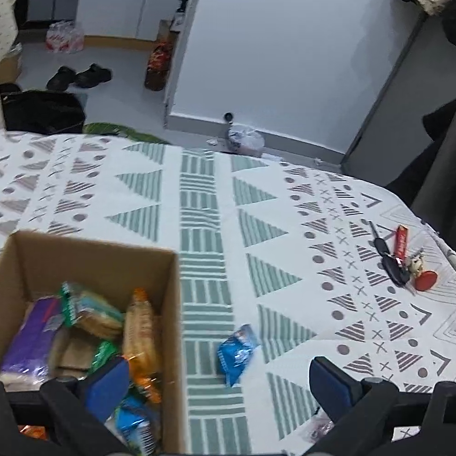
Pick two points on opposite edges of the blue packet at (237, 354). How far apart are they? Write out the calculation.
Actual size ≈ 3.4 cm
Edges: (220, 344), (249, 361)
Size in the image = sqrt((249 - 220)^2 + (361 - 344)^2) = 34 px
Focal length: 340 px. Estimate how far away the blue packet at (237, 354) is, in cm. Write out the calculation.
Distance from the camera = focal length * actual size / size in the image = 340 * 3.4 / 34 = 34.0 cm
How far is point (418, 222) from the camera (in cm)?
59.8
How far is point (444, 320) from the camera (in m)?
0.47
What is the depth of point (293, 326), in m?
0.40
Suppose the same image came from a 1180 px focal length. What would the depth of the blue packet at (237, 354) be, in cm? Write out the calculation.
Distance from the camera = focal length * actual size / size in the image = 1180 * 3.4 / 34 = 118.0 cm
